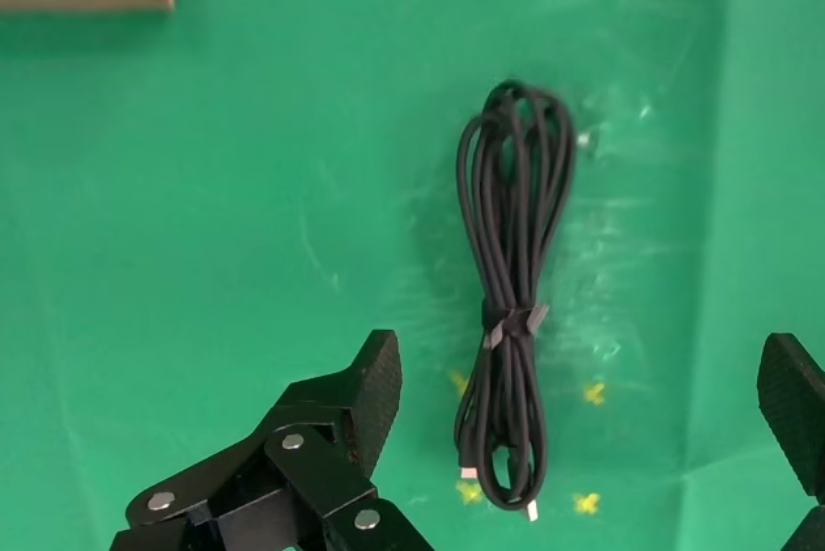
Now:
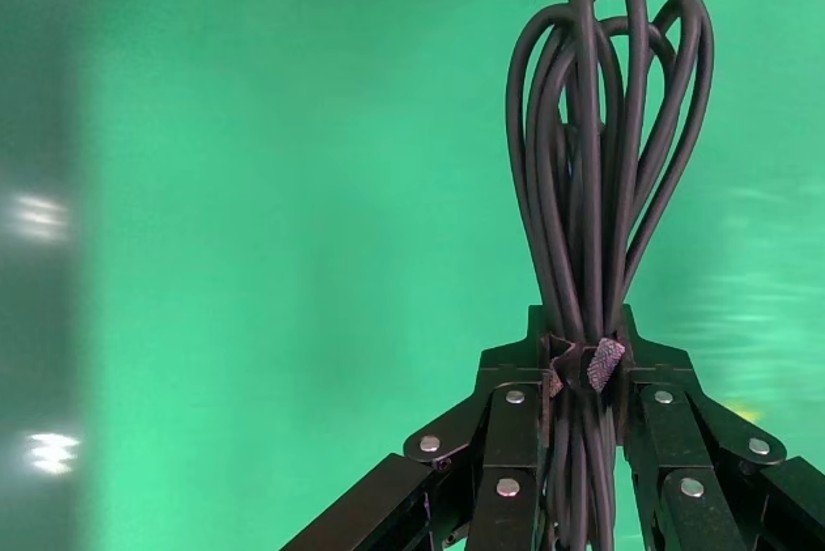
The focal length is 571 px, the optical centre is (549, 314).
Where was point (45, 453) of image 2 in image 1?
out of view
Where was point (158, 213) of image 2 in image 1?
out of view
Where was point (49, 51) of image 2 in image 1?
out of view
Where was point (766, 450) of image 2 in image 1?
on the gripper
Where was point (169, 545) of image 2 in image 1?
out of view
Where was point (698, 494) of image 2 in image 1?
on the gripper
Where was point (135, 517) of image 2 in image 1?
out of view
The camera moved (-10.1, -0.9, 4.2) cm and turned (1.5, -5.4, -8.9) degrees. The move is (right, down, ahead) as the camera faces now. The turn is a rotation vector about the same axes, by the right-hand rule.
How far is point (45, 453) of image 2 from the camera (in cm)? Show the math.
In image 1: out of view, so can't triangulate
Depth ≈ 32.9 cm
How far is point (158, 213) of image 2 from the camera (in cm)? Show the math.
In image 1: out of view, so can't triangulate
Depth ≈ 27.5 cm
